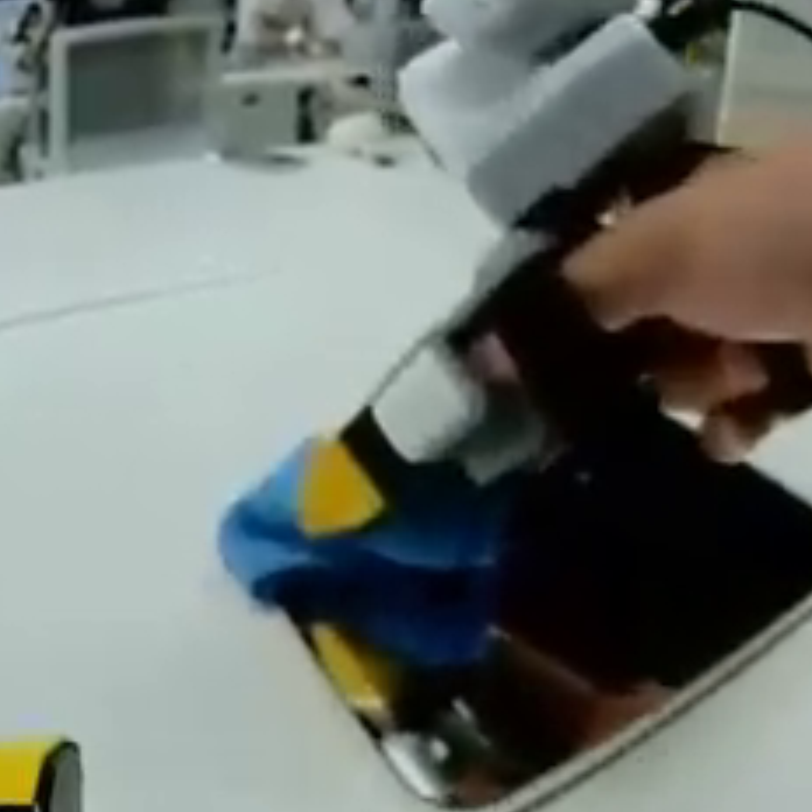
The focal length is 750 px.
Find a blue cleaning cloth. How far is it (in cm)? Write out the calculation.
Pixel: (411, 582)
Edge pixels: (222, 524), (495, 582)
Span in pixels = √((495 − 222)² + (582 − 524)²) = 279 px
Real span ≈ 10.4 cm
Distance = focal length × real span / span in pixels = 750 × 10.4 / 279 = 28.0 cm
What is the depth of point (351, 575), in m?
0.254
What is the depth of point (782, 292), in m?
0.157
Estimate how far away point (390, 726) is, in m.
0.213
